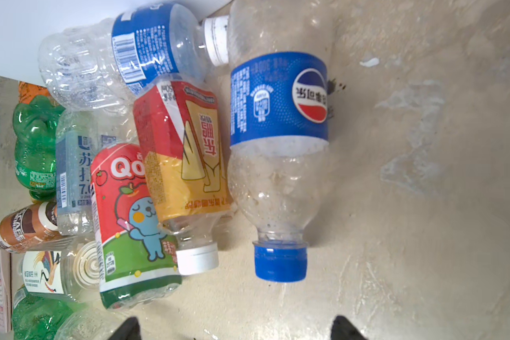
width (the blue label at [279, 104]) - 52 mm
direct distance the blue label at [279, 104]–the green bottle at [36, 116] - 296 mm
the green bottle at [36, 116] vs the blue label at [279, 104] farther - the green bottle
